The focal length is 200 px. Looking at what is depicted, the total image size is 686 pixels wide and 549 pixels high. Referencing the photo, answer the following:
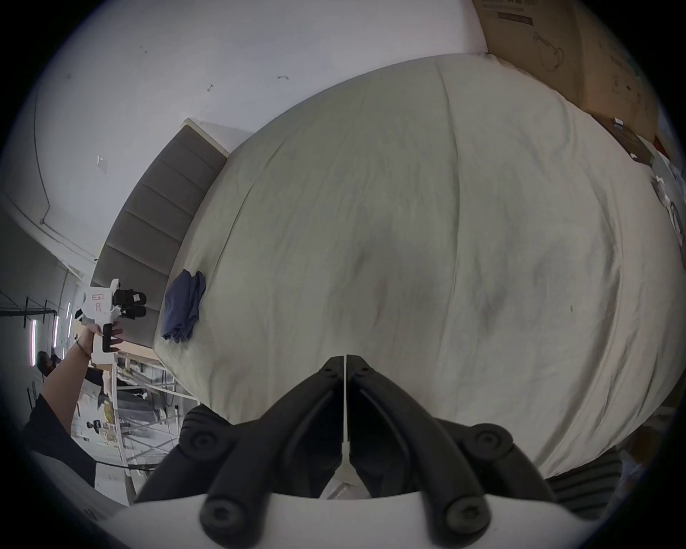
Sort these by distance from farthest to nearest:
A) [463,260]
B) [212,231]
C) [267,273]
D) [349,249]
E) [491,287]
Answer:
[212,231] > [267,273] > [349,249] > [463,260] > [491,287]

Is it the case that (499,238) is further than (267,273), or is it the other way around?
(267,273)

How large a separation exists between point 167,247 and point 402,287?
0.976 metres

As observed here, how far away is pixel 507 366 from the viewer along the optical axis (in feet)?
0.418

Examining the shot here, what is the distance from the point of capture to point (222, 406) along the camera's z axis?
0.260 metres

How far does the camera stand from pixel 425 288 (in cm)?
19.0

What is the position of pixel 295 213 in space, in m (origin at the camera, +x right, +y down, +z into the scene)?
(-0.082, -0.105, 0.334)

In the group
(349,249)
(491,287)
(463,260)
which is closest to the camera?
(491,287)

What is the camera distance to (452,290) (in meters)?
0.176

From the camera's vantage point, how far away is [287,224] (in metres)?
0.334

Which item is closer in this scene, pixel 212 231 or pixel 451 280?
pixel 451 280

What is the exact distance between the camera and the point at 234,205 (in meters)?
0.505

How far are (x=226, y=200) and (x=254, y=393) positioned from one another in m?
0.591

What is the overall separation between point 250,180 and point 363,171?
15.75 inches

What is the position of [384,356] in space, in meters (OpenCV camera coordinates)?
(0.040, 0.079, 0.184)

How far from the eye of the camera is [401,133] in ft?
0.969

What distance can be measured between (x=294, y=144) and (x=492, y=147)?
18.85 inches

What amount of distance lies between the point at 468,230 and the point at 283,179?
0.386 m

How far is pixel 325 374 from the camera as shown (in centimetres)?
8.9

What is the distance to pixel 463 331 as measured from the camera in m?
0.158

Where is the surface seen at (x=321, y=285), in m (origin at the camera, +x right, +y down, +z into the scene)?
(-0.027, 0.014, 0.251)

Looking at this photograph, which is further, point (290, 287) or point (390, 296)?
point (290, 287)

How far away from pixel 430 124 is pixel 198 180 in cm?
108.6
